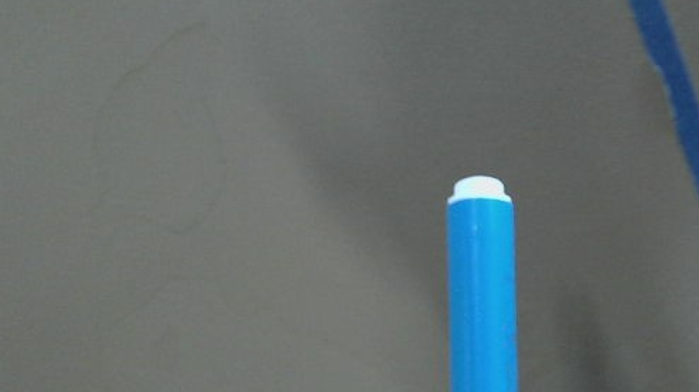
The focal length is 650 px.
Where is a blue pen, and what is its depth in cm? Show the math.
Location: (481, 221)
Opposite edges: (452, 387), (517, 385)
Size in the image = sqrt((517 - 452)**2 + (387 - 385)**2) = 65 px
True size ~ 1.3 cm
Distance = focal length * true size / size in the image = 650 * 1.3 / 65 = 13.0 cm
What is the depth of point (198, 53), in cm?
26.5
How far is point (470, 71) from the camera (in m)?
0.241
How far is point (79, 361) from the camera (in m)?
0.297
